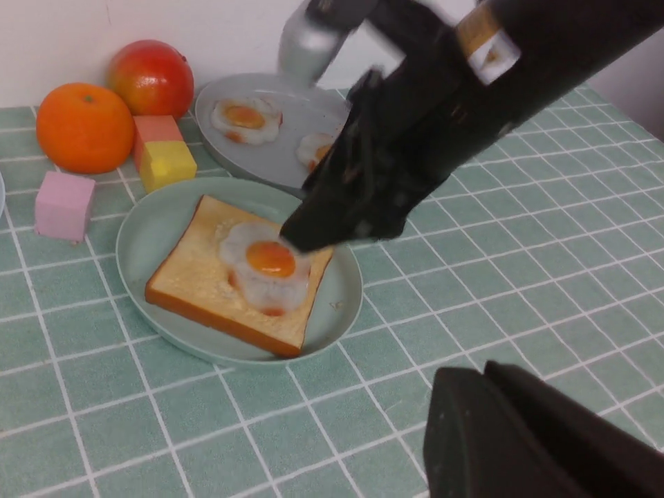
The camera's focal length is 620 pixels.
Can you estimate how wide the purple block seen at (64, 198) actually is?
3.7 cm
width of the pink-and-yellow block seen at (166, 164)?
4.6 cm
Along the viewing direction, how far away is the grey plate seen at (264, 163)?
59.5 cm
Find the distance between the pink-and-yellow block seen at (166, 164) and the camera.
49.8 cm
